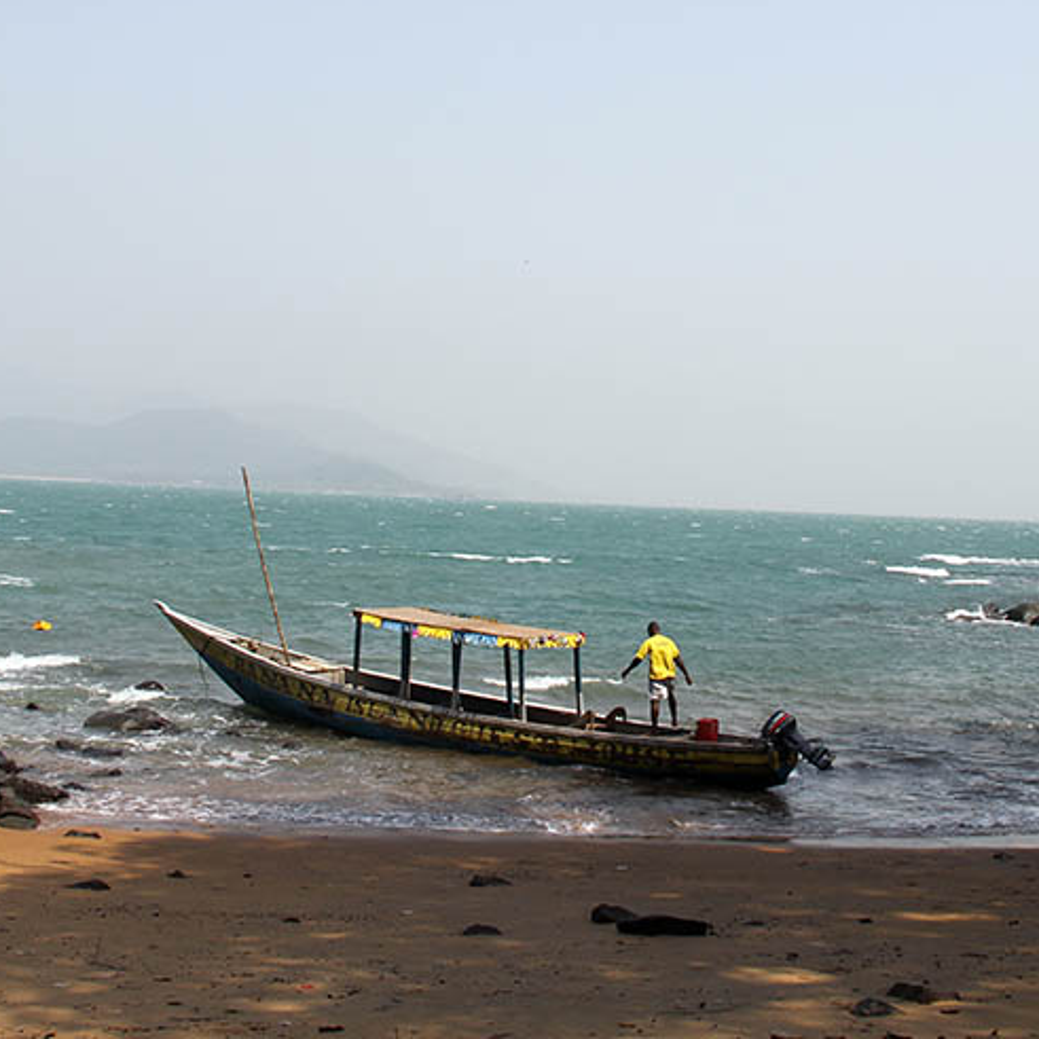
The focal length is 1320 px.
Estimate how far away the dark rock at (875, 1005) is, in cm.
873.4
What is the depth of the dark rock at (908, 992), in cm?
912.5
